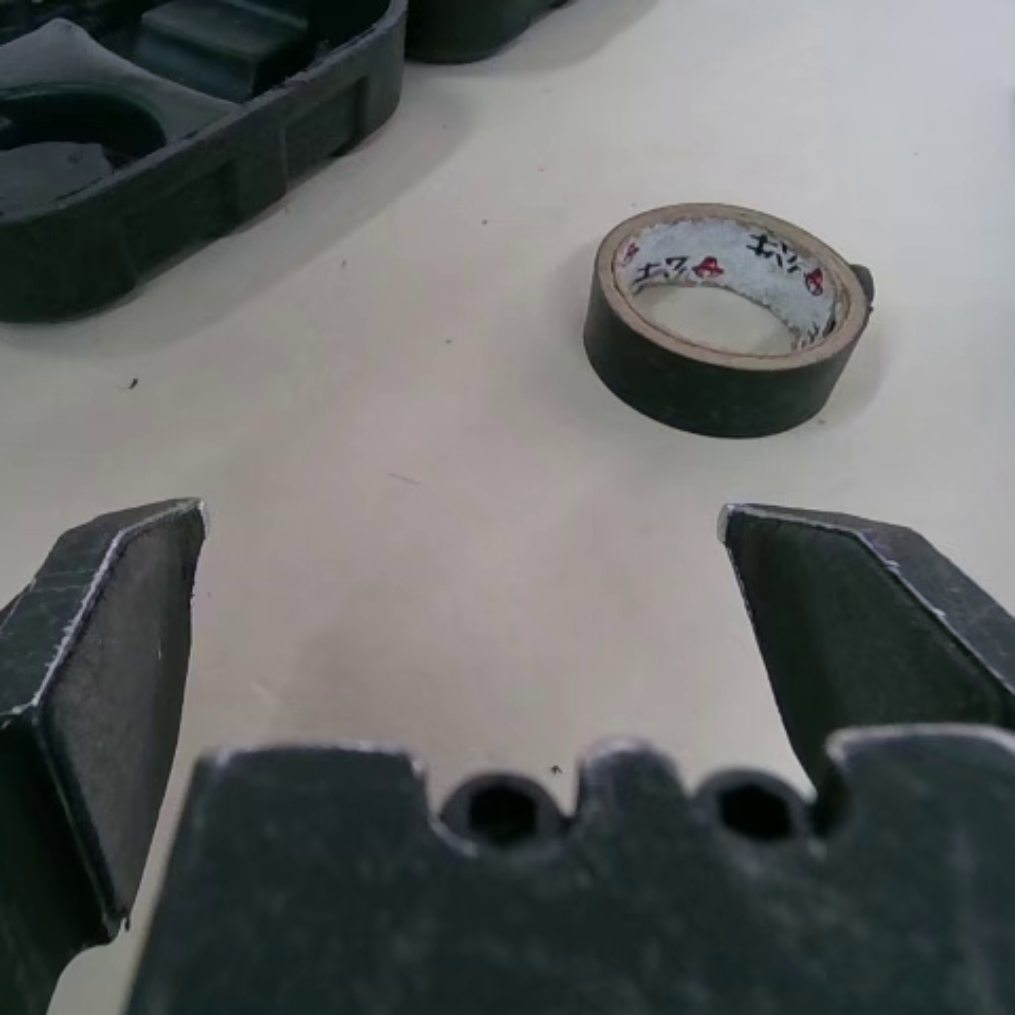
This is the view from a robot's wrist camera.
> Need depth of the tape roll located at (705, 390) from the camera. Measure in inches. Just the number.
6.0
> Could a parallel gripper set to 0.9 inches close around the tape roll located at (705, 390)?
Nope.
